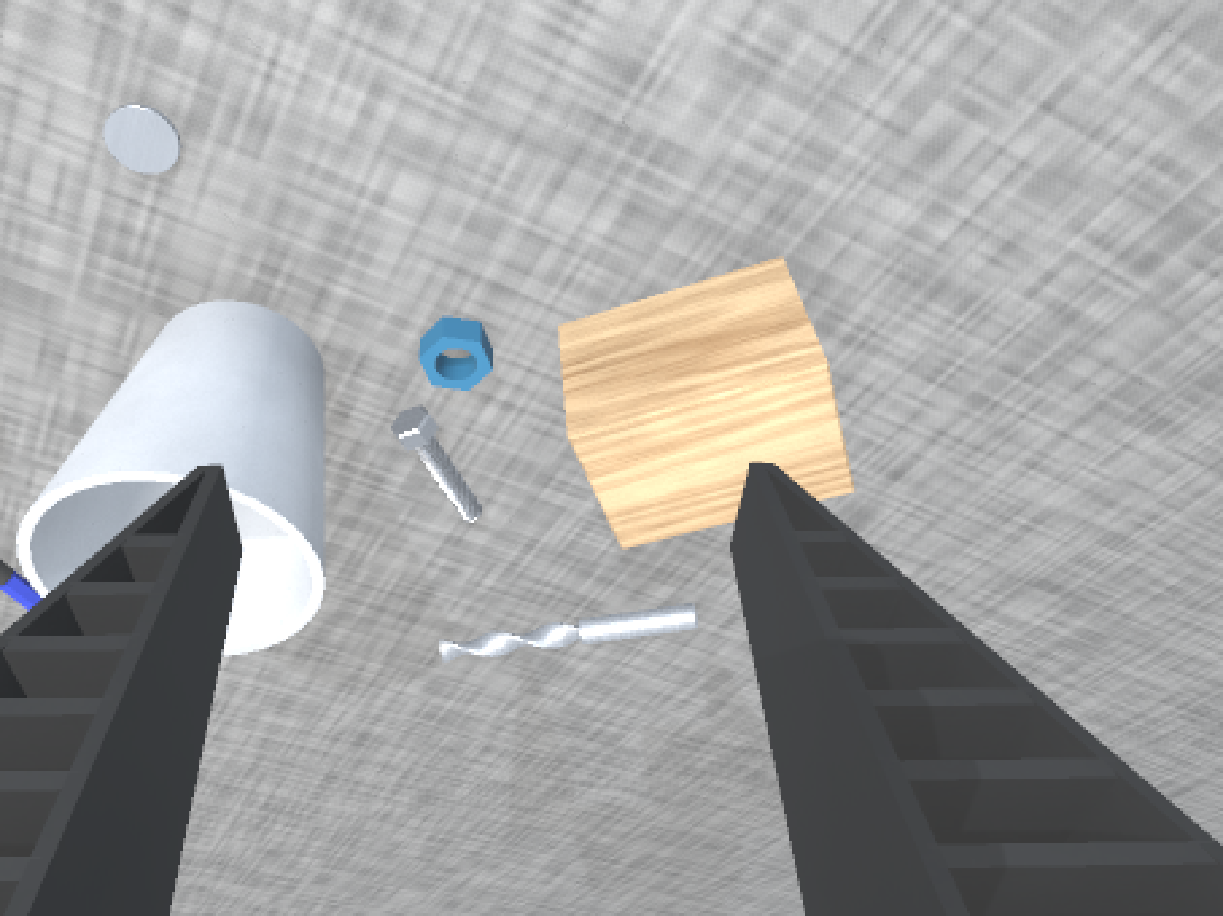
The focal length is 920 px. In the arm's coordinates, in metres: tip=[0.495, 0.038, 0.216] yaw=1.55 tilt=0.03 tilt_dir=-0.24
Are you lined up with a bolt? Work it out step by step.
Bolt: at (421, 437)
Spot straight below the gripper: (490, 76)
Gap right in the image ≈ -0.022 m
Gap up in the image ≈ -0.111 m
Image right, in the arm's axes = (cos(yaw), sin(yaw)) = (cos(1.55), sin(1.55)) = (0.021, 1.000)
Image up, in the arm's axes = (-sin(yaw), cos(yaw)) = (-1.000, 0.021)
Move = gap right × image right + gap up × image up = -0.022 × (0.021, 1.000) + (-0.111) × (-1.000, 0.021) = (0.111, -0.024) m
Target = tip + move = (0.495, 0.038) + (0.111, -0.024) = (0.606, 0.014) m
Distance to move = √(0.111² + (-0.024)²) = 0.114 m
Lined up (within 0.02 m)? 0.114 ≥ 0.02, so no
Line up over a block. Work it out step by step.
Block: at (699, 402)
Spot straight below the gripper: (490, 76)
Gap right in the image ≈ 0.052 m
Gap up in the image ≈ -0.064 m
Image right, in the arm's axes = (cos(yaw), sin(yaw)) = (cos(1.55), sin(1.55)) = (0.021, 1.000)
Image up, in the arm's axes = (-sin(yaw), cos(yaw)) = (-1.000, 0.021)
Move = gap right × image right + gap up × image up = 0.052 × (0.021, 1.000) + (-0.064) × (-1.000, 0.021) = (0.065, 0.051) m
Target = tip + move = (0.495, 0.038) + (0.065, 0.051) = (0.560, 0.089) m
Distance to move = √(0.065² + 0.051²) = 0.083 m
Lined up already (within 0.02 m)? 0.083 ≥ 0.02, so no
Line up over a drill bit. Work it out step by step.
Drill bit: at (583, 629)
Spot straight below the gripper: (490, 76)
Gap right in the image ≈ 0.037 m
Gap up in the image ≈ -0.223 m
Image right, in the arm's axes = (cos(yaw), sin(yaw)) = (cos(1.55), sin(1.55)) = (0.021, 1.000)
Image up, in the arm's axes = (-sin(yaw), cos(yaw)) = (-1.000, 0.021)
Move = gap right × image right + gap up × image up = 0.037 × (0.021, 1.000) + (-0.223) × (-1.000, 0.021) = (0.224, 0.032) m
Target = tip + move = (0.495, 0.038) + (0.224, 0.032) = (0.719, 0.070) m
Distance to move = √(0.224² + 0.032²) = 0.226 m
Lined up already (within 0.02 m)? 0.226 ≥ 0.02, so no
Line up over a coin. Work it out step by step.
Coin: at (141, 138)
Spot straight below the gripper: (490, 76)
Gap right in the image ≈ -0.089 m
Gap up in the image ≈ -0.016 m
Image right, in the arm's axes = (cos(yaw), sin(yaw)) = (cos(1.55), sin(1.55)) = (0.021, 1.000)
Image up, in the arm's axes = (-sin(yaw), cos(yaw)) = (-1.000, 0.021)
Move = gap right × image right + gap up × image up = -0.089 × (0.021, 1.000) + (-0.016) × (-1.000, 0.021) = (0.014, -0.089) m
Target = tip + move = (0.495, 0.038) + (0.014, -0.089) = (0.509, -0.051) m
Distance to move = √(0.014² + (-0.089)²) = 0.090 m
Lined up already (within 0.02 m)? 0.090 ≥ 0.02, so no
